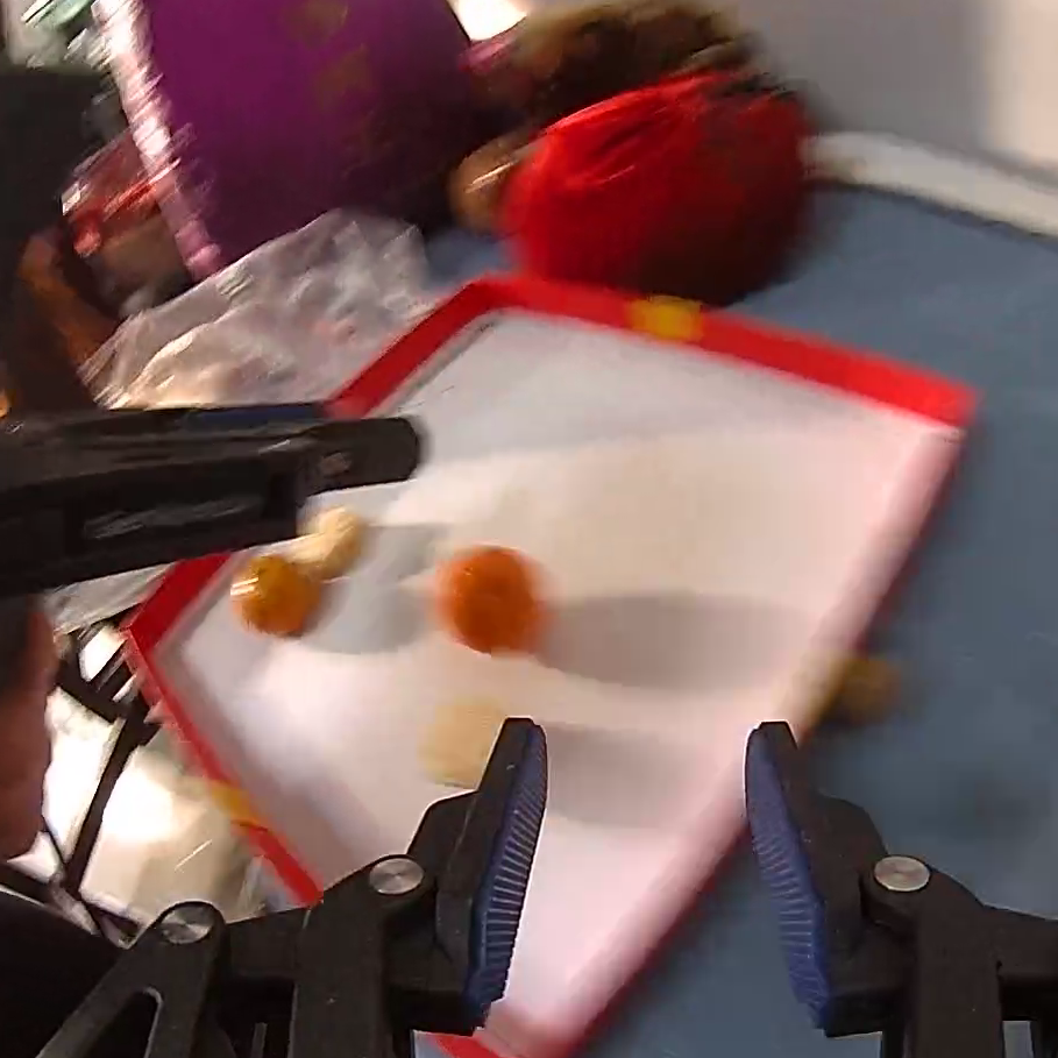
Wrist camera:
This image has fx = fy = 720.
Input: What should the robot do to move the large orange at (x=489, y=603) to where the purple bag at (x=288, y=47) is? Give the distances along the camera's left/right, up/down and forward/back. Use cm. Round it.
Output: left by 18, up by 35 and forward by 11
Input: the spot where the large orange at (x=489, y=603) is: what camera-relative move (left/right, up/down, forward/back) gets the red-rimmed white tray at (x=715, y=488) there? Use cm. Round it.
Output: left by 8, down by 4 and back by 4
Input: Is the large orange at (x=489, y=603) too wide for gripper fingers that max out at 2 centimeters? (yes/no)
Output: yes
